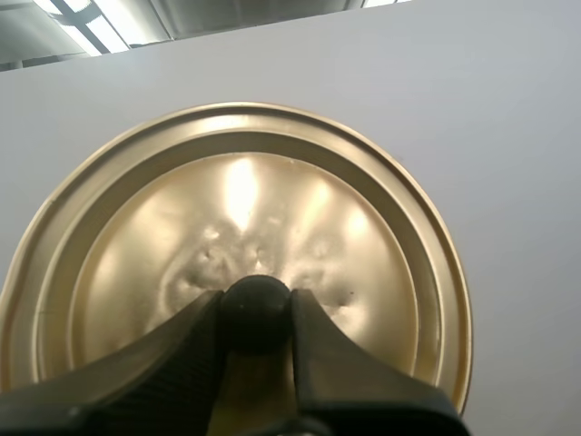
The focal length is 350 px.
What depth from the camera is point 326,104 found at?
382 millimetres

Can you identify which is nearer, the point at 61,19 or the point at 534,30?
the point at 534,30

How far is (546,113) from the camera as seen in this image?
1.251 feet

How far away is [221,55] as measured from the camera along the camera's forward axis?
1.312 ft

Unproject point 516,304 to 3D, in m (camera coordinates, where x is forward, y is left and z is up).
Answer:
(0.343, -0.216, -0.086)

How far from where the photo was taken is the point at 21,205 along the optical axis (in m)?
0.35

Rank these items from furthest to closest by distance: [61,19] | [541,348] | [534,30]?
[61,19] > [534,30] > [541,348]

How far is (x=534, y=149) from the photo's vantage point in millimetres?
376

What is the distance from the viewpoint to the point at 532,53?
395mm

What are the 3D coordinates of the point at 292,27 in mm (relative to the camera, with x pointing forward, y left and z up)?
(407, 5, 220)

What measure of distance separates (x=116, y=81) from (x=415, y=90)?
331 mm

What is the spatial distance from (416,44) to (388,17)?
0.152 ft

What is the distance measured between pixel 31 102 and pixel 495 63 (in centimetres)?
51.4

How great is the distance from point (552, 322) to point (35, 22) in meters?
3.33

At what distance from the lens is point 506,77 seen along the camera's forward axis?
0.39 m

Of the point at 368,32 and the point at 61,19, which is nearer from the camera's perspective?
the point at 368,32

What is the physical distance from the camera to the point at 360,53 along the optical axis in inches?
15.67
